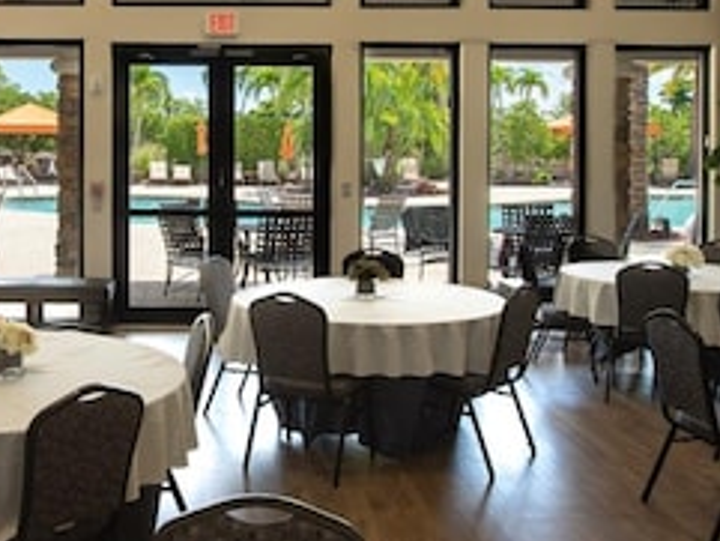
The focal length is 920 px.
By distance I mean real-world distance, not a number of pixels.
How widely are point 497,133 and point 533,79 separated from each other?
598 millimetres

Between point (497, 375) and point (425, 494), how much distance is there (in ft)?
2.44

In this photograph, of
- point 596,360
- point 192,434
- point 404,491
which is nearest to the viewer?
point 192,434

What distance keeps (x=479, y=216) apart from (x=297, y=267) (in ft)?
5.51

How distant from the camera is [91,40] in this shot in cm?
767

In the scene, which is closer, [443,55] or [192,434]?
[192,434]

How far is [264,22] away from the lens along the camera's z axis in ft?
26.0

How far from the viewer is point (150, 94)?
7940 millimetres

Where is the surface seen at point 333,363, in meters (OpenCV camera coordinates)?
(-0.16, 0.46, 4.90)

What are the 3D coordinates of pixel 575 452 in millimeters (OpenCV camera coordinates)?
(1116, 955, 5492)

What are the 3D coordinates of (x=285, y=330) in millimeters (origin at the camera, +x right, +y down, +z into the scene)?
(-392, 286, 4687)

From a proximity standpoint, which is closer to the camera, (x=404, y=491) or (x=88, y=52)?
(x=404, y=491)

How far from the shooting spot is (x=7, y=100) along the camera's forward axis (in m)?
7.77

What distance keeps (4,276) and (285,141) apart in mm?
2774

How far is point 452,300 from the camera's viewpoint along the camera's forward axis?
5.59m

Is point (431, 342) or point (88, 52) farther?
point (88, 52)

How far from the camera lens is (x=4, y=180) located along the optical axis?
7893 mm

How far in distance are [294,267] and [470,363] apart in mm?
3433

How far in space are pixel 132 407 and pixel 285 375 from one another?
5.97ft

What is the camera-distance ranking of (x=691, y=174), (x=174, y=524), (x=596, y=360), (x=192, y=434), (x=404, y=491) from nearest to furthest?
(x=174, y=524) < (x=192, y=434) < (x=404, y=491) < (x=596, y=360) < (x=691, y=174)

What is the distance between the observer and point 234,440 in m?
5.33

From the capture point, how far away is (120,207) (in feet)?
26.3

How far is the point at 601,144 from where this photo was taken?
28.6 feet
